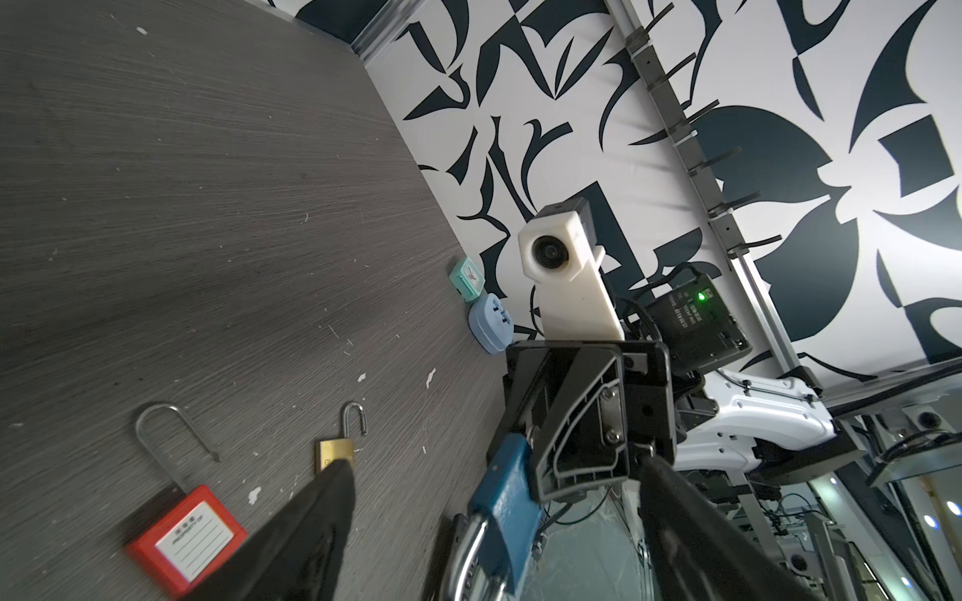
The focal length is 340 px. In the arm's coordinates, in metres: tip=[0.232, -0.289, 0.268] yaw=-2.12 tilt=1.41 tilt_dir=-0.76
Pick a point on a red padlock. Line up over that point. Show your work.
Red padlock: at (198, 535)
Spot straight below the gripper: (143, 598)
Error right in the picture: about 0.005 m
Error up in the picture: about 0.026 m
Picture right, in the arm's axes = (cos(yaw), sin(yaw)) = (cos(-2.12), sin(-2.12)) = (-0.522, -0.853)
Picture up, in the arm's axes = (-sin(yaw), cos(yaw)) = (0.853, -0.522)
Move = error right * picture right + error up * picture up = 0.005 * (-0.522, -0.853) + 0.026 * (0.853, -0.522) = (0.020, -0.018) m
Target = tip + move = (0.232, -0.289) + (0.020, -0.018) = (0.252, -0.307) m
Distance to move = sqrt(0.020^2 + (-0.018)^2) = 0.027 m
Already lined up (within 0.02 m)? 0.027 >= 0.02, so no
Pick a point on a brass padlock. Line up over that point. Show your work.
Brass padlock: at (338, 447)
Spot straight below the gripper: (143, 598)
Error right in the picture: about 0.083 m
Error up in the picture: about 0.108 m
Picture right, in the arm's axes = (cos(yaw), sin(yaw)) = (cos(-2.12), sin(-2.12)) = (-0.522, -0.853)
Picture up, in the arm's axes = (-sin(yaw), cos(yaw)) = (0.853, -0.522)
Move = error right * picture right + error up * picture up = 0.083 * (-0.522, -0.853) + 0.108 * (0.853, -0.522) = (0.049, -0.127) m
Target = tip + move = (0.232, -0.289) + (0.049, -0.127) = (0.281, -0.416) m
Distance to move = sqrt(0.049^2 + (-0.127)^2) = 0.136 m
Already lined up (within 0.02 m)? 0.136 >= 0.02, so no
